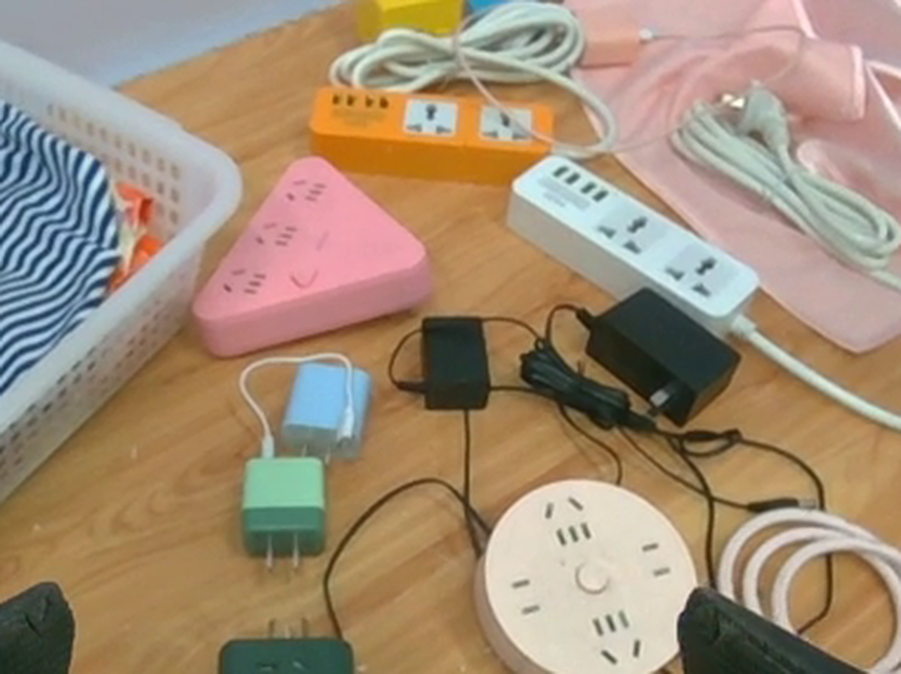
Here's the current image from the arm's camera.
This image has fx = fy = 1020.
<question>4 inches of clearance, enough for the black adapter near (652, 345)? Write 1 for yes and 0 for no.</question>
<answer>1</answer>
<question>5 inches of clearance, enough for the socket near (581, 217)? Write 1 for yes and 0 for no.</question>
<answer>1</answer>
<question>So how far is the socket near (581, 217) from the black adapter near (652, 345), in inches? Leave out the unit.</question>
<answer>4.1</answer>
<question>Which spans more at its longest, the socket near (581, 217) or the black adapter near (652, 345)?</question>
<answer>socket</answer>
